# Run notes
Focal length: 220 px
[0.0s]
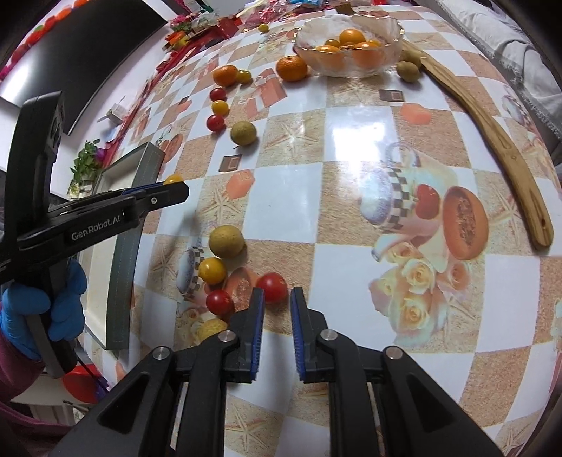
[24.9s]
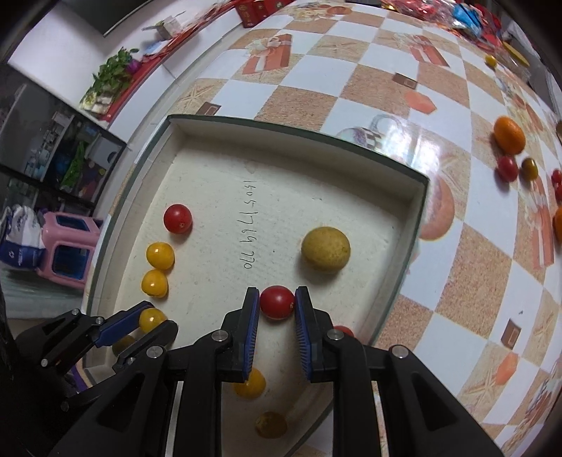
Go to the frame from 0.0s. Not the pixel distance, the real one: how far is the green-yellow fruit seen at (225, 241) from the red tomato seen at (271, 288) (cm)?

4.9 cm

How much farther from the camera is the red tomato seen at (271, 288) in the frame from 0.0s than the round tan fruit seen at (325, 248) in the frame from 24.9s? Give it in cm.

2.8 cm

